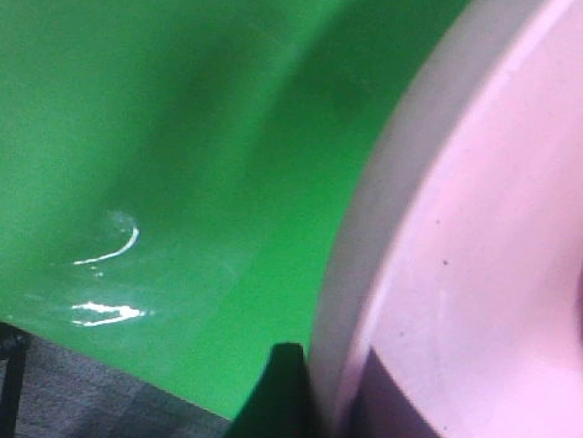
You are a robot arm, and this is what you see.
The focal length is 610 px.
* **measured depth of point x=289, y=390:** 10 cm
* **nearer of point x=77, y=82 and point x=518, y=262:** point x=518, y=262
* **point x=250, y=162 depth (from camera):** 20 cm
* **line length point x=552, y=264 to point x=289, y=390:** 8 cm
* **point x=118, y=334 z distance from camera:** 20 cm
* **d_depth(point x=190, y=189, point x=552, y=264):** 4 cm
* **Euclidean point x=190, y=189–point x=118, y=334:** 5 cm
